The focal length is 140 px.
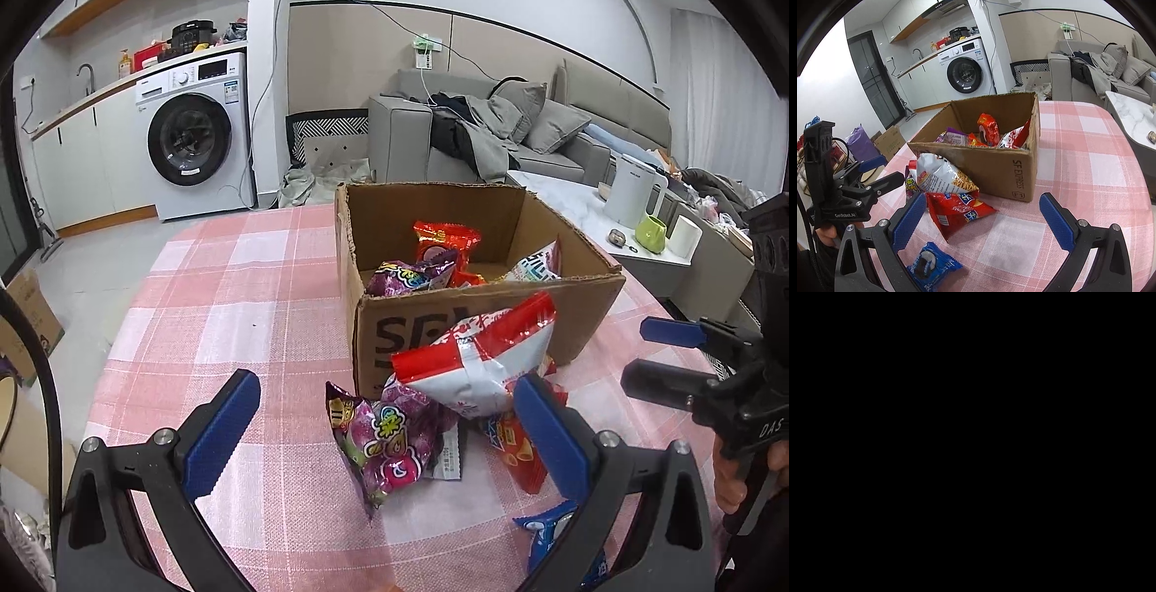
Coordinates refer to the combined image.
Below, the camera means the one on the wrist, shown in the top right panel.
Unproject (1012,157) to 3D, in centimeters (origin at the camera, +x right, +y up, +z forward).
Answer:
(3.1, -0.2, 13.9)

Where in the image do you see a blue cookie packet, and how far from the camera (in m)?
(932, 267), 0.128 m

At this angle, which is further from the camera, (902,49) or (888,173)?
(902,49)

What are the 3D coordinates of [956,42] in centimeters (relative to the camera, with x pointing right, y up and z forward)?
(-35.9, 157.6, 142.2)

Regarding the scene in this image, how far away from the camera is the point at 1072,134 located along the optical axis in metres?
0.28

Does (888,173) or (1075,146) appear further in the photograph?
(888,173)

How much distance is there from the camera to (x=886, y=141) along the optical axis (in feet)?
4.37

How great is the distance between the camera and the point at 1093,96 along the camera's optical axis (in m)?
1.05

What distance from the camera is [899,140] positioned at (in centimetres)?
147.4

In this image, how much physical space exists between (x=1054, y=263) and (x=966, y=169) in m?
0.18

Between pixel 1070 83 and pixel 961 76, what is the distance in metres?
1.57

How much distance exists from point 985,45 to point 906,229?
2.08m

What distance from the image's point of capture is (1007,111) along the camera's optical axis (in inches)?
11.04

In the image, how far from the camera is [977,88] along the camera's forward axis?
1886mm

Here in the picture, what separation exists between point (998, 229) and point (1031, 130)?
0.14m

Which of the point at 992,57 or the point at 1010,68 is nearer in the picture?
the point at 992,57

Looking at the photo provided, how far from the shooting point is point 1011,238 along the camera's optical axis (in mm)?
165

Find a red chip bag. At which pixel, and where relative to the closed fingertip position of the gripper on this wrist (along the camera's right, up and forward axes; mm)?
[958, 211], offset (-32, -37, 39)

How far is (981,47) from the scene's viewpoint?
1.43 meters

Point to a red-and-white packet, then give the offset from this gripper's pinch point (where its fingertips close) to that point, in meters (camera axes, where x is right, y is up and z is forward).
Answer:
[1012, 139], offset (0.043, 0.060, 0.068)
